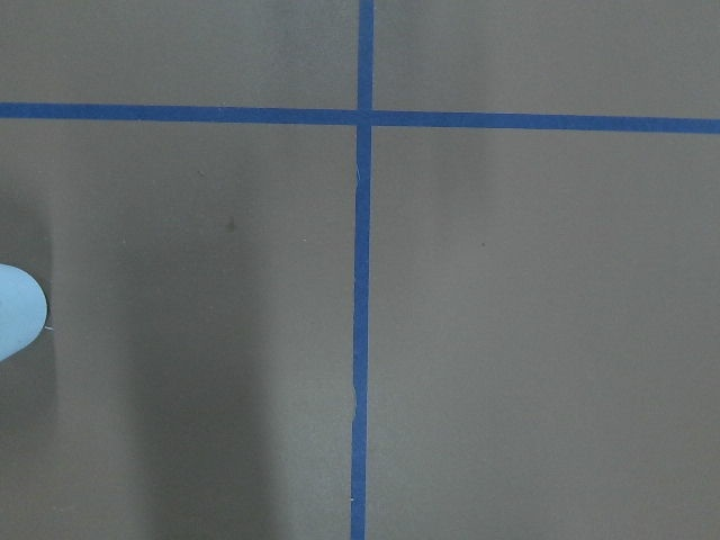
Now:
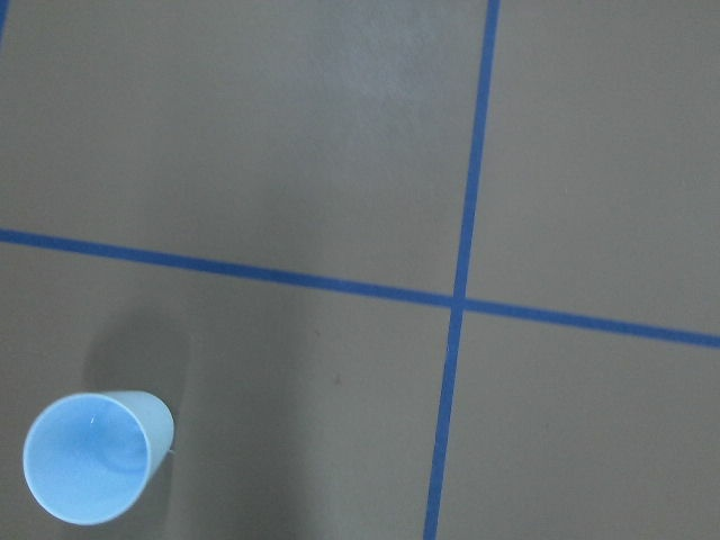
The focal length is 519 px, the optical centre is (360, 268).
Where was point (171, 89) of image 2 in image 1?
out of view
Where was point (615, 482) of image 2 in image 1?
[564, 235]
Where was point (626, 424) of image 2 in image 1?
[571, 165]
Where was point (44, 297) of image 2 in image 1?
out of view
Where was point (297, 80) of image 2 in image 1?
out of view
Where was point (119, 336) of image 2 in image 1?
out of view
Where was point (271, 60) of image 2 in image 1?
out of view
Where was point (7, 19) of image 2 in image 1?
out of view
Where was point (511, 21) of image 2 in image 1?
out of view
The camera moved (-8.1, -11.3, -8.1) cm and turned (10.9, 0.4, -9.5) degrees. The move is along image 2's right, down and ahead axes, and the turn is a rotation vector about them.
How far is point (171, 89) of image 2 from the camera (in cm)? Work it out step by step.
In image 1: out of view, so can't triangulate
Depth ≈ 45.8 cm
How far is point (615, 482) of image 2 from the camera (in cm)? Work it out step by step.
In image 1: (564, 235)
Lens distortion: small
Corrected for the turn = (564, 235) rotated by (-10.9, -0.4, 9.5) degrees = (557, 368)
Shift in y = 368 - 482 = -114 px
Pixels from centre = 368 - 268 = 100 px
Depth = (focal length · move down - pixels from centre · move ahead) / shift = (519 · (-11.3) - 100 · (-8.1)) / (-114) = (-5864.7 - (-810)) / (-114) = -5054.7 / (-114) = 44.3 cm
